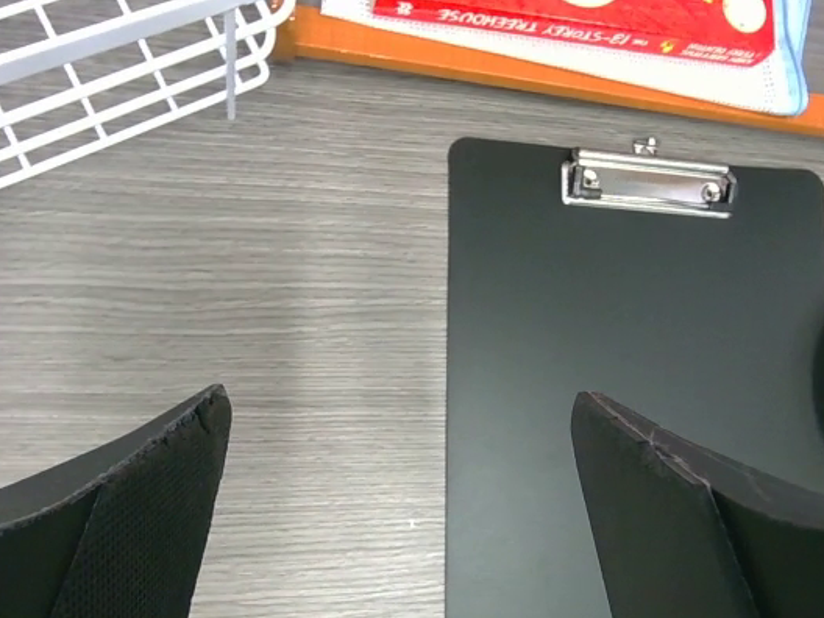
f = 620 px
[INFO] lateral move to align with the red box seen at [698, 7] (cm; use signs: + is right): +13.7
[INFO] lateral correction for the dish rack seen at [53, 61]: left
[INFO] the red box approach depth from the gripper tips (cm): 22.1
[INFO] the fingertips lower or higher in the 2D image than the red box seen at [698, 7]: lower
